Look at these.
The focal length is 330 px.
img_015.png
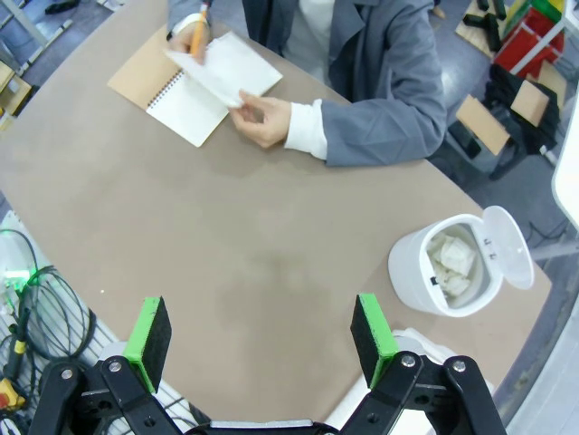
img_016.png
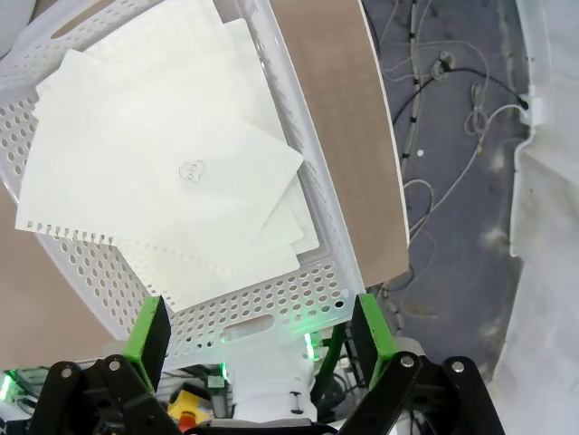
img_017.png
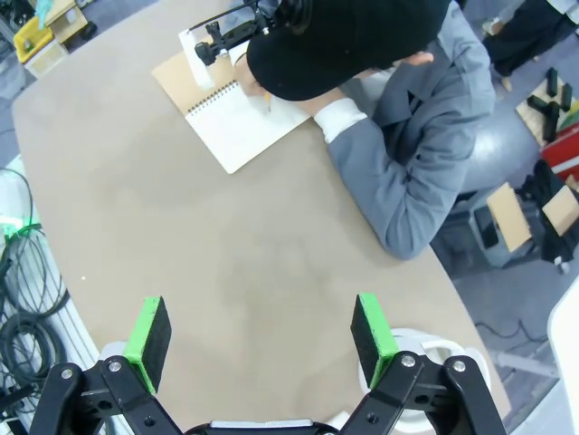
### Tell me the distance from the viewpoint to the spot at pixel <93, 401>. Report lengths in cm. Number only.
8.1

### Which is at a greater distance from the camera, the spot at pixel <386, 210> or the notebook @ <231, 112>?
notebook @ <231, 112>

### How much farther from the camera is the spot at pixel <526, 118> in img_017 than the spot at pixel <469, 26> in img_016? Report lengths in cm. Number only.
63.1

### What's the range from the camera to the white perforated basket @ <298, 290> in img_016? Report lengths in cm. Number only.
29.5

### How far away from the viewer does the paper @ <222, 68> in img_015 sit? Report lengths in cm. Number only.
58.7

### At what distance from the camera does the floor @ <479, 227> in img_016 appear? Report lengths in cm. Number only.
141.3

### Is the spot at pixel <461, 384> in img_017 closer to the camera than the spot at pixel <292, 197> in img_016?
yes

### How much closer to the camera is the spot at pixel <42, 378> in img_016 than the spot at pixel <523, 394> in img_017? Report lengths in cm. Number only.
77.7

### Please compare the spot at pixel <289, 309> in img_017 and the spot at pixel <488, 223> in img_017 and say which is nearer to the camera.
spot at pixel <289, 309> in img_017

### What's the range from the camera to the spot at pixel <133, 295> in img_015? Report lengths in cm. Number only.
51.3

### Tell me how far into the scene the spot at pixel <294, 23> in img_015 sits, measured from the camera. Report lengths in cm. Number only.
61.5

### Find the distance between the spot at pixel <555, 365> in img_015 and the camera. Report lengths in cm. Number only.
123.9

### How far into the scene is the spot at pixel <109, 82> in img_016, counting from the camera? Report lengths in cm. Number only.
21.0

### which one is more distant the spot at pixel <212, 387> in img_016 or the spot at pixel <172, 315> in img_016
spot at pixel <212, 387> in img_016

